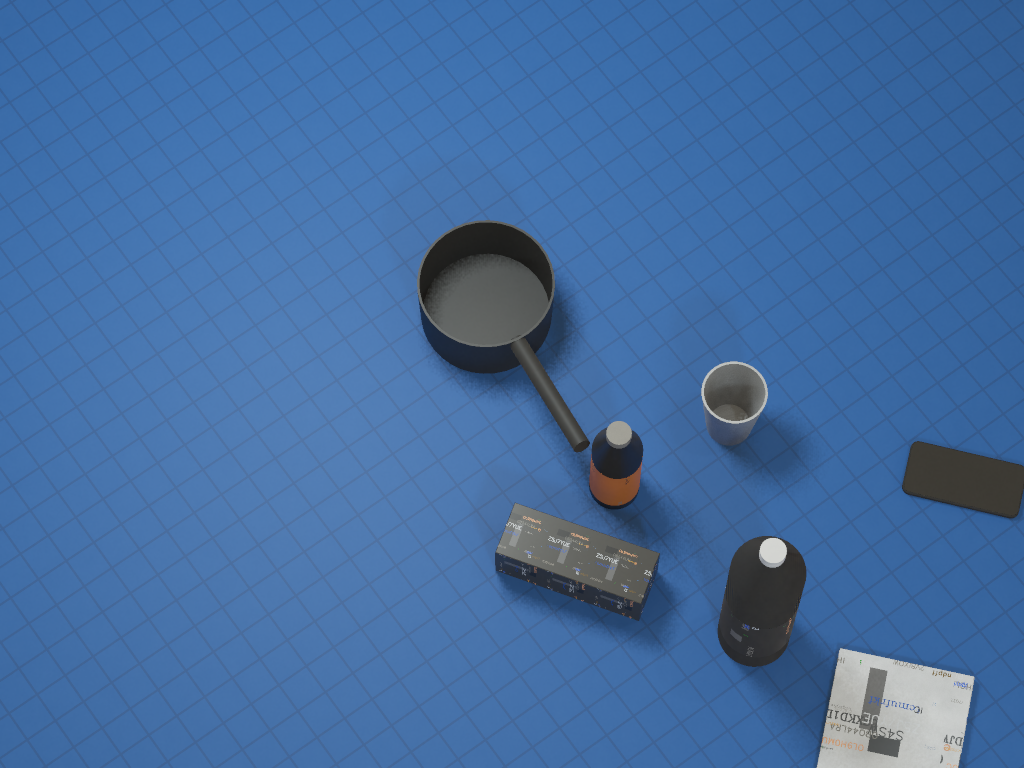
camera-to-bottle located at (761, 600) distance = 3.7 m
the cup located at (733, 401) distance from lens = 4.0 m
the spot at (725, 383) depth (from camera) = 4.0 m
